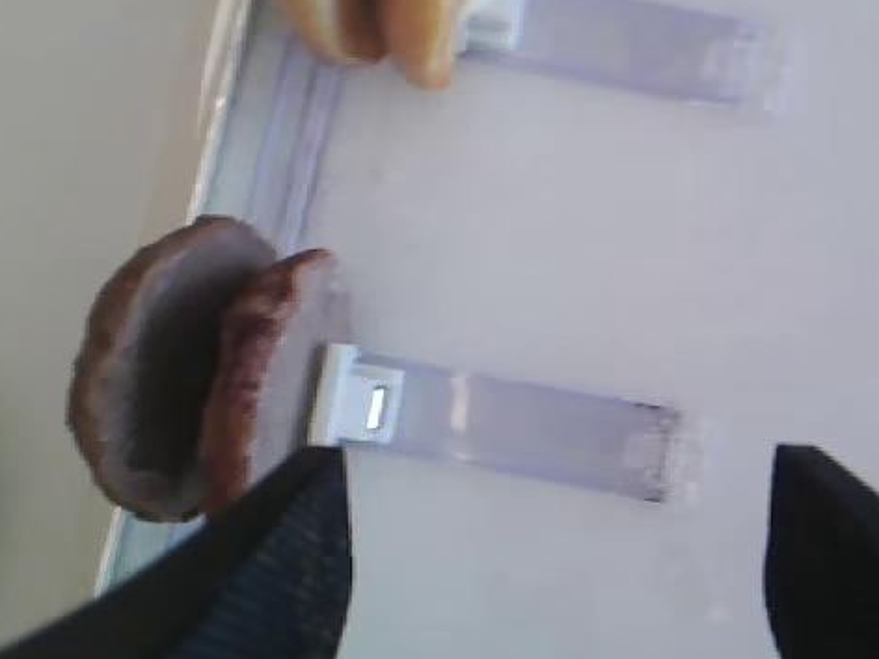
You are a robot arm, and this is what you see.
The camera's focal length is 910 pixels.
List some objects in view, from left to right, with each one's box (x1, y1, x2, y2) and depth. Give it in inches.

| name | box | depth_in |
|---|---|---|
| brown meat patty | [67, 216, 276, 521] | 10.0 |
| brown meat patty | [199, 249, 352, 512] | 9.8 |

